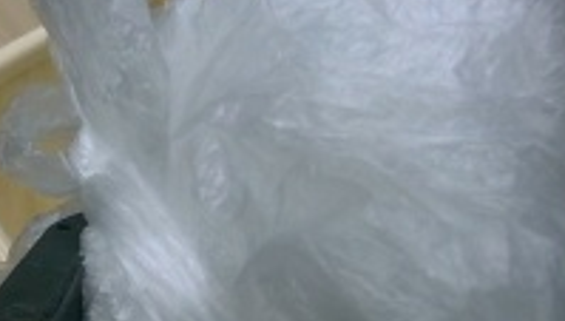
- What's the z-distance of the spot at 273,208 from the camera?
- Along the camera's viewing axis, the spot at 273,208 is 7.3cm out.
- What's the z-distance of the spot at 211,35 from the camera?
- Along the camera's viewing axis, the spot at 211,35 is 8.5cm out.
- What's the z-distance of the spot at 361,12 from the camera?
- Along the camera's viewing axis, the spot at 361,12 is 8.1cm out.
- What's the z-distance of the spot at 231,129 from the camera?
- Along the camera's viewing axis, the spot at 231,129 is 7.8cm out.
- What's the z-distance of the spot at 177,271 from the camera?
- Along the camera's viewing axis, the spot at 177,271 is 7.5cm out.
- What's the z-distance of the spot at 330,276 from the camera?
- Along the camera's viewing axis, the spot at 330,276 is 6.8cm out.
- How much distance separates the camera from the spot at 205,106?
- The spot at 205,106 is at a depth of 8.1cm.
